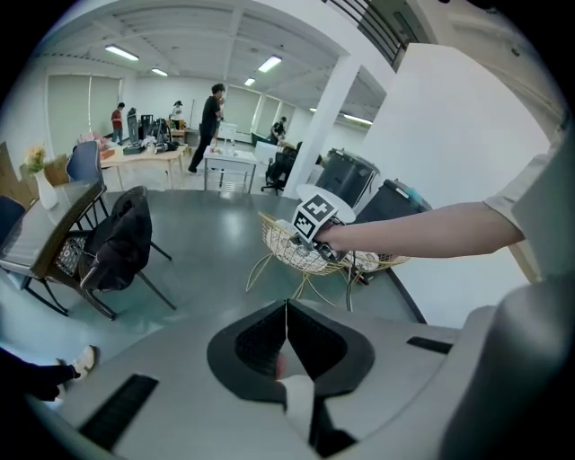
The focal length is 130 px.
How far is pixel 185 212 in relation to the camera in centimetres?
130.0

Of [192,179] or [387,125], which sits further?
[192,179]

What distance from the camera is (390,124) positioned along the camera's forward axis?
1.484 m

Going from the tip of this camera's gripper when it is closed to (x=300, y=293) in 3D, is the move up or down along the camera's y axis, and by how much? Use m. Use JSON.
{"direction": "down", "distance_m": 0.465}

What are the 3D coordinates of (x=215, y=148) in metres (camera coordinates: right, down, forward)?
(-0.954, -1.088, 1.497)

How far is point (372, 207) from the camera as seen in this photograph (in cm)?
129.5

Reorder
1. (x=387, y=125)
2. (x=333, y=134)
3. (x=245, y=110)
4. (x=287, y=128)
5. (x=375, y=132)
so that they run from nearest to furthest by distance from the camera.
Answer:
1. (x=387, y=125)
2. (x=375, y=132)
3. (x=333, y=134)
4. (x=245, y=110)
5. (x=287, y=128)

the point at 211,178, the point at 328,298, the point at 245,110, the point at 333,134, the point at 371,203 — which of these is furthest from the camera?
the point at 245,110

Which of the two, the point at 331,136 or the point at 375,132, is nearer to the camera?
the point at 375,132

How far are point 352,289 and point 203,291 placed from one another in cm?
139.6

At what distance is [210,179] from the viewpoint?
7.159ft

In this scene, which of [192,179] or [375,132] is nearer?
[375,132]

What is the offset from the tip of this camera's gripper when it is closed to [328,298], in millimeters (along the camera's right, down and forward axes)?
(359, 560, 1023)

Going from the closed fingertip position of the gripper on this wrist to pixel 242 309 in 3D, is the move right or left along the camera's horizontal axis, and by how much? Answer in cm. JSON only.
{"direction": "left", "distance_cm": 33.4}

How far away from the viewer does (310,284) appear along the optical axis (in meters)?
1.186

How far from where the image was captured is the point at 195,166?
252.6cm

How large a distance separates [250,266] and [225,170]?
1419mm

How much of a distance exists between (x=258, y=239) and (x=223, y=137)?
263.21 inches

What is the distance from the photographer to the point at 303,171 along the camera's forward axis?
206.2 cm

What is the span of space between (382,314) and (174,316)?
6.153ft

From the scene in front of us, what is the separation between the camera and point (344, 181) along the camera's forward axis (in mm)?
1545

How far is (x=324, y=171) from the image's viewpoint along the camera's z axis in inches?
71.32

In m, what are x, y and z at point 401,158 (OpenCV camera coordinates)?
(1.620, -1.045, 1.471)

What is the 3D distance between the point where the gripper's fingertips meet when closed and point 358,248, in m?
0.196

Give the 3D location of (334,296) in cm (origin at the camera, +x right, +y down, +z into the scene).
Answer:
(44.2, 61.4, 117.8)

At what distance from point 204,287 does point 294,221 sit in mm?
939

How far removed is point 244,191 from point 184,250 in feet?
4.312
